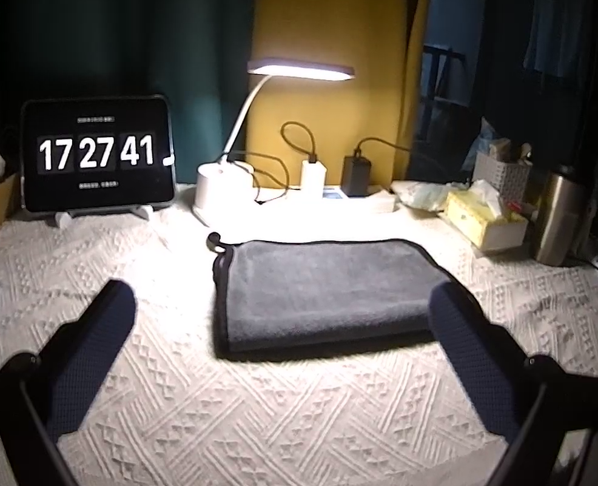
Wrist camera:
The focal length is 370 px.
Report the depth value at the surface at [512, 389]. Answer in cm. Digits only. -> 6.8
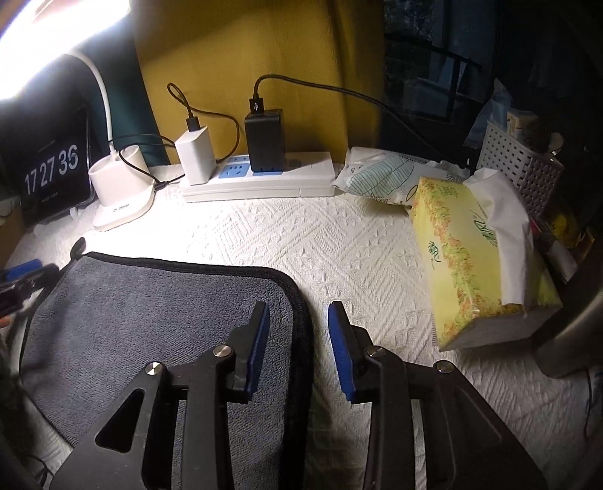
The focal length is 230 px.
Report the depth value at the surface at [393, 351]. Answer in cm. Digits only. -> 13.8
